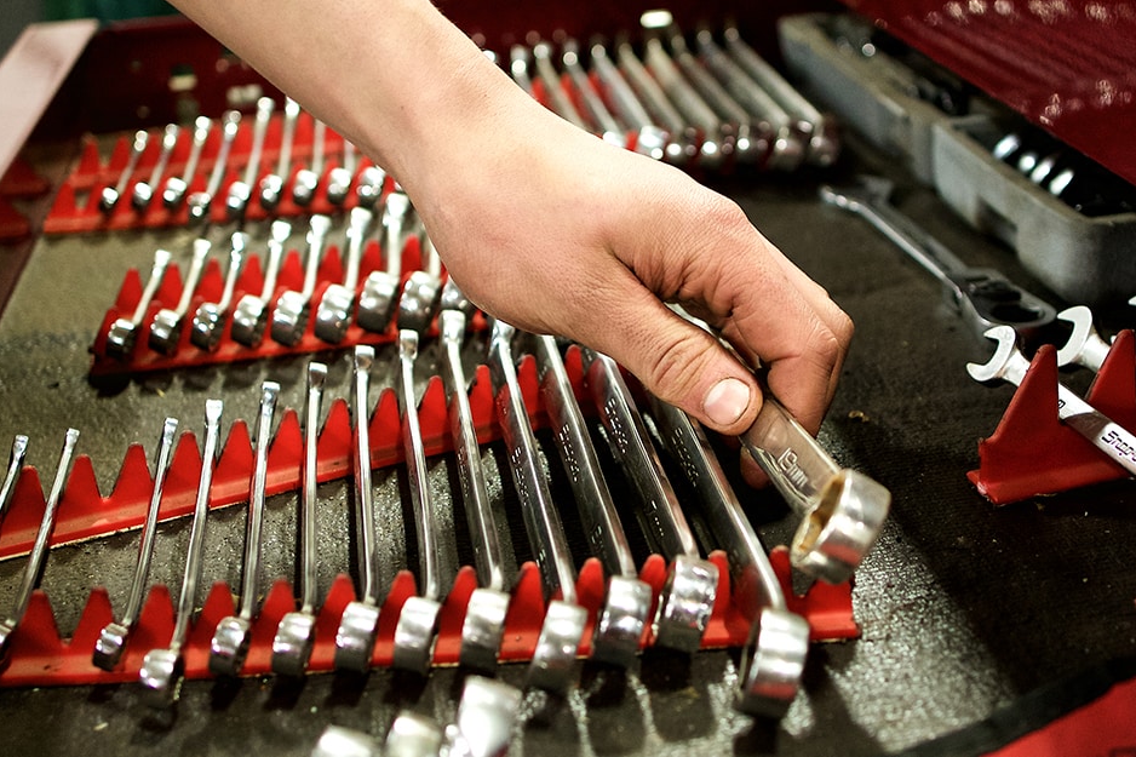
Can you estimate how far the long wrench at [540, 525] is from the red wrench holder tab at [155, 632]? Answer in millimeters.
144 mm
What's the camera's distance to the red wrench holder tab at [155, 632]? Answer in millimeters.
531 mm
